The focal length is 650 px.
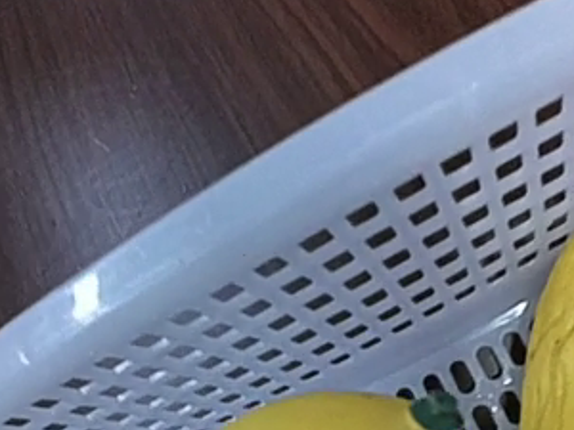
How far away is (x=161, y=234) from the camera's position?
0.117 meters

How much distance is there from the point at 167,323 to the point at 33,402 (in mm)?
38

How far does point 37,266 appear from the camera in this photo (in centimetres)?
25.0

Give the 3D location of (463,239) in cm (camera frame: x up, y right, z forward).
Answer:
(-0.5, 4.1, 14.8)

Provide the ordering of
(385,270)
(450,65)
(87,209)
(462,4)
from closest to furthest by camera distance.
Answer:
(450,65)
(385,270)
(462,4)
(87,209)

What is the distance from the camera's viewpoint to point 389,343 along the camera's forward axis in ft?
0.609

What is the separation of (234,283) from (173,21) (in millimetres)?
157

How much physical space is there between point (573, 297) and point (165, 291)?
0.321ft

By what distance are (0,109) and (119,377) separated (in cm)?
18.0

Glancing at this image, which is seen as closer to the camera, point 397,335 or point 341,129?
point 341,129

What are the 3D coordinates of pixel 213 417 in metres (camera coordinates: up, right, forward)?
(-0.059, -0.022, 0.184)

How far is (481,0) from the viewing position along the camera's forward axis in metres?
0.216

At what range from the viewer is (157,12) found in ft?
0.832

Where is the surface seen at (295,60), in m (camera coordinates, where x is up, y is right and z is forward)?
(0.056, 0.003, 0.232)

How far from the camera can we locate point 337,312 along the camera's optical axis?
15.5 cm

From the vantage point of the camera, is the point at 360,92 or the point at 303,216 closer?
the point at 303,216

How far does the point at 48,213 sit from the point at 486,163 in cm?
18.8

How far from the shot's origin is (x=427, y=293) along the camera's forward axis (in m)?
0.167

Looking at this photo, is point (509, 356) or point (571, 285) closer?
point (571, 285)

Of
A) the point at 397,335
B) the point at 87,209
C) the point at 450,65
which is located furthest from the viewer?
the point at 87,209

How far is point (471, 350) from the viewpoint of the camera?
0.632ft

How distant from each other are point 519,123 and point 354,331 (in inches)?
3.06

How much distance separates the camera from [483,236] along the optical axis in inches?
5.98
